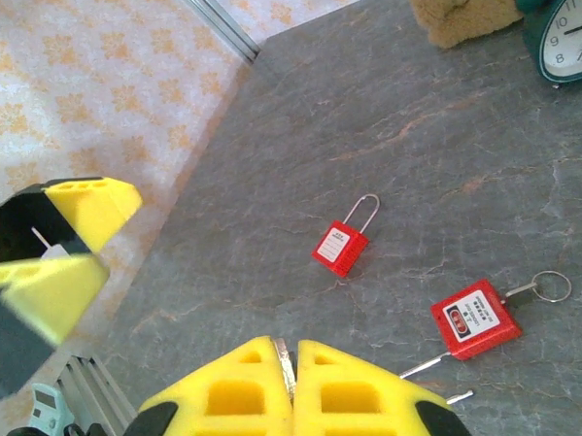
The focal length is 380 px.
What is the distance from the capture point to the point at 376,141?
0.433 meters

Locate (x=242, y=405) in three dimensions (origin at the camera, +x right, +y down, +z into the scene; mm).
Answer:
(-9, 36, 73)

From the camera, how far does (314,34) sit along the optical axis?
67.3 centimetres

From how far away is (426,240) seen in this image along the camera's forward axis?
33.0 centimetres

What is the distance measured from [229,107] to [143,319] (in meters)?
0.436

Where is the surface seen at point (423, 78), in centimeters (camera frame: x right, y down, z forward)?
(15.1, -16.0, 43.0)

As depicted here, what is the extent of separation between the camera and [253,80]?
75.5 cm

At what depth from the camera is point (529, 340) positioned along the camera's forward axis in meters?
0.246

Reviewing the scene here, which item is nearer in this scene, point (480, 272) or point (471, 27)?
point (480, 272)

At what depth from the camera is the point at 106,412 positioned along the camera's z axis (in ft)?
1.761

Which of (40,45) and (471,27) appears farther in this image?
(40,45)

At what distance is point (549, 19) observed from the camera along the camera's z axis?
0.885 feet

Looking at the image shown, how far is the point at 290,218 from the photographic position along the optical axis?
18.46 inches

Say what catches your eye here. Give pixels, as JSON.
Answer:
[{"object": "key", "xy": [285, 354]}]

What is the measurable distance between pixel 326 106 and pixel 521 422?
0.426m

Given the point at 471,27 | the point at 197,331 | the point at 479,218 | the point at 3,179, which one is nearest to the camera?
the point at 479,218

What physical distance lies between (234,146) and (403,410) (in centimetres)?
63.6

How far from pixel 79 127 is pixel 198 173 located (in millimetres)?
220
